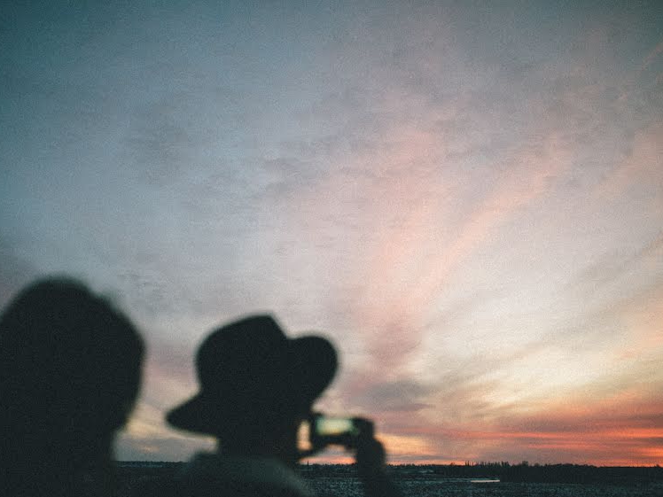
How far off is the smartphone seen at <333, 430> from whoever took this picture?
About 97.1 cm
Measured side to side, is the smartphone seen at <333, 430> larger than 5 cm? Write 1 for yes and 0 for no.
1
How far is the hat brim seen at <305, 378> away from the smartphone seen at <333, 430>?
About 17.5 cm
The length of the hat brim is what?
About 36.2 cm
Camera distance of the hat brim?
About 88.5 cm
